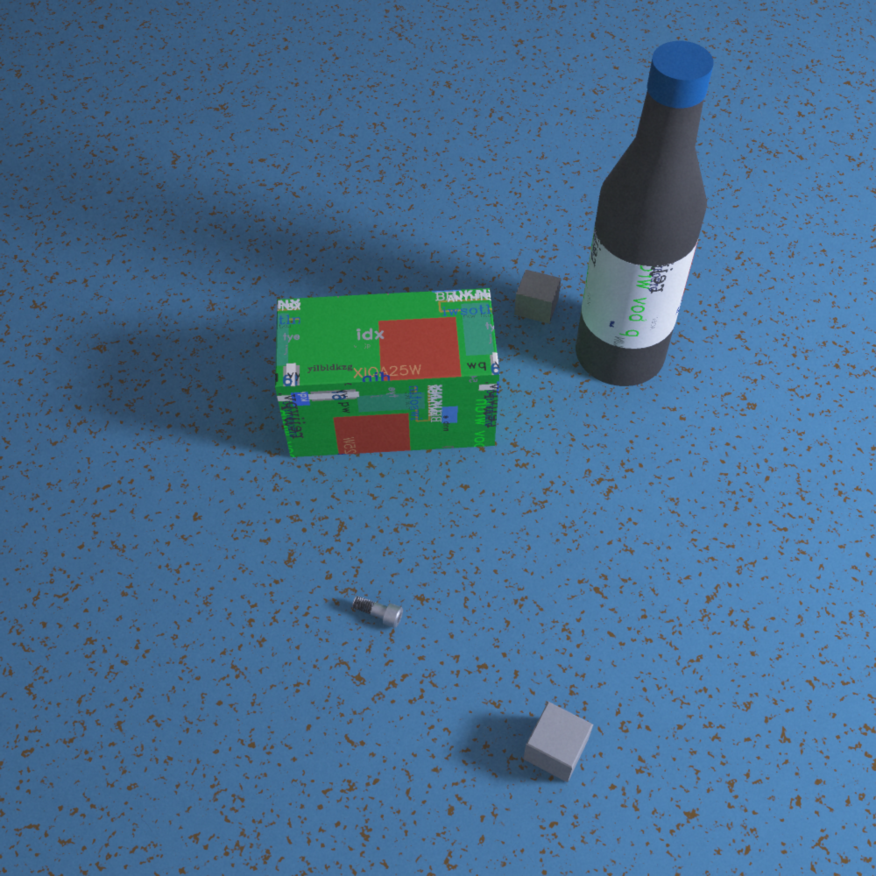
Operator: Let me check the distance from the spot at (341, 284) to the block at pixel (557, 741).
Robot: 35.7 centimetres
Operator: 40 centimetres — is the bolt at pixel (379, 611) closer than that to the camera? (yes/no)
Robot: no
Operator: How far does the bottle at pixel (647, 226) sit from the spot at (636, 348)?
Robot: 10.4 centimetres
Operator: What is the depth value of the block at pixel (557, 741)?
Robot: 56.0 centimetres
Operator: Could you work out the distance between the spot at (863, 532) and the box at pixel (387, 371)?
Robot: 30.0 centimetres
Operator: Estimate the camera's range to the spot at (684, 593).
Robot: 63.4 centimetres
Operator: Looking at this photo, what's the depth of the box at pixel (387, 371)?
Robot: 62.8 centimetres
